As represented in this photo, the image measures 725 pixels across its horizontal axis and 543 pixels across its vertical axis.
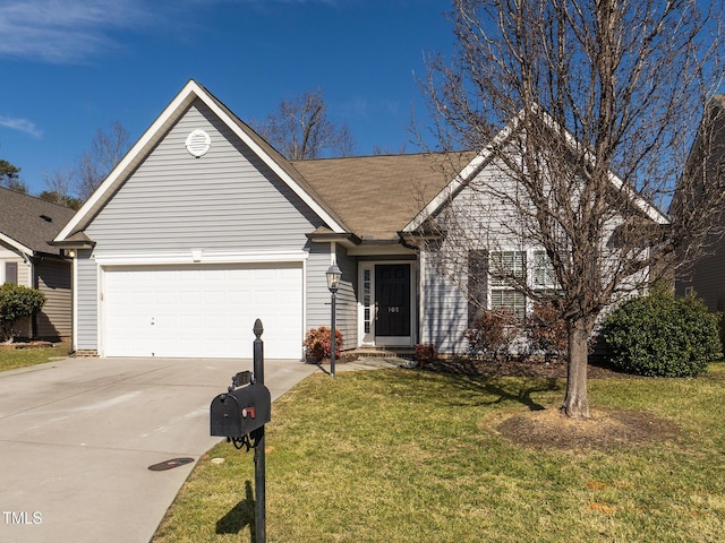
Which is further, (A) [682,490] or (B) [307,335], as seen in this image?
(B) [307,335]

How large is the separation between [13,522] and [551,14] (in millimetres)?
7031

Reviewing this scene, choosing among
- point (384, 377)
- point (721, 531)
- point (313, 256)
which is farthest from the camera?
point (313, 256)

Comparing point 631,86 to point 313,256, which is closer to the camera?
point 631,86

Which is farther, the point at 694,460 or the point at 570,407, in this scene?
the point at 570,407

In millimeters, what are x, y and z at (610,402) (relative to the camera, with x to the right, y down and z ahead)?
(3626, 1917, 7902)

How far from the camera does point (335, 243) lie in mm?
11953

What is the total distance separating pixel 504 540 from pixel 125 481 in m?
3.47

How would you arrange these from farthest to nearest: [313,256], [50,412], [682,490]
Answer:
1. [313,256]
2. [50,412]
3. [682,490]

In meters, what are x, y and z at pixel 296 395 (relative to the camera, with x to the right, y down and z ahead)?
(-1.05, 1.97, 8.56)

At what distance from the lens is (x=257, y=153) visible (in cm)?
1221

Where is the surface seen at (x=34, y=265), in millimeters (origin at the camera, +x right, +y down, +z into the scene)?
(-10346, -197, 17016)

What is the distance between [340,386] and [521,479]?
4637 mm

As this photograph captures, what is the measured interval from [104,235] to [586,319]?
11.2 m

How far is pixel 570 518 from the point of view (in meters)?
4.17

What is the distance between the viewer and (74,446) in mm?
6121

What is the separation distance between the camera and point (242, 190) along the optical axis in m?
12.5

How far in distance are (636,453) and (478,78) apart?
14.5ft

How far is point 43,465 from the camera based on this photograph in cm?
548

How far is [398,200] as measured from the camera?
13820 mm

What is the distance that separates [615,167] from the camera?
593 cm

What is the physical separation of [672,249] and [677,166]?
0.89 m

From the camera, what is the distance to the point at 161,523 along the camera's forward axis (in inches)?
167
